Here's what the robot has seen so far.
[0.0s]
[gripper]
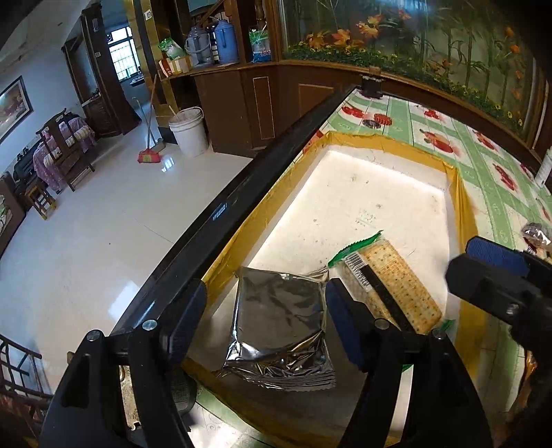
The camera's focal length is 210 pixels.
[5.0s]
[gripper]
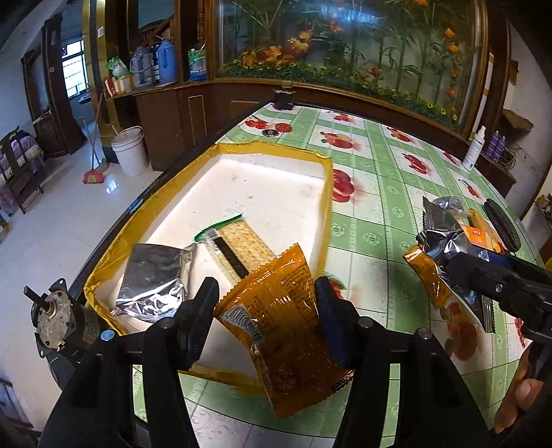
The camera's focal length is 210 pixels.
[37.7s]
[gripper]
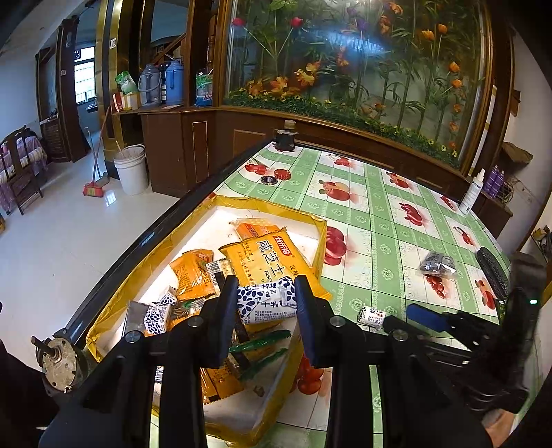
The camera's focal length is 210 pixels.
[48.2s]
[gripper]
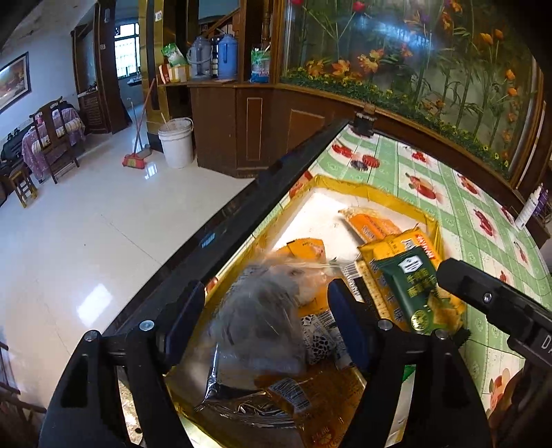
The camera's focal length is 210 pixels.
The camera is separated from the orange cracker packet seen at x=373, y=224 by 204mm.
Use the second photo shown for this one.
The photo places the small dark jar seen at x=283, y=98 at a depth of 549mm.
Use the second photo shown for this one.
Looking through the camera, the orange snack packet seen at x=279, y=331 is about 105mm away.
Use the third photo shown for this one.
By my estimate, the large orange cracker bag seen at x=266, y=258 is 203mm from the camera.
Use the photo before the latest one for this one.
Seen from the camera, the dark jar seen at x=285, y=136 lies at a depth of 589mm.
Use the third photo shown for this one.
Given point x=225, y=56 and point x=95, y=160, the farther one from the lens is point x=95, y=160.
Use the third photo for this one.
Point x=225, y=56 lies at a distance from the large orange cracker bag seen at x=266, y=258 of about 1447mm.
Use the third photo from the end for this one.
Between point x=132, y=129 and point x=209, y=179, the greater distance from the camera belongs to point x=132, y=129.
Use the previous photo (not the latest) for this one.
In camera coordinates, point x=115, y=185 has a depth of 1734mm.
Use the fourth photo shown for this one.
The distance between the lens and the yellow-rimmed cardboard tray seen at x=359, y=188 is 255mm.
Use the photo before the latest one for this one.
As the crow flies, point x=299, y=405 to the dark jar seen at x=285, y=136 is 622mm.
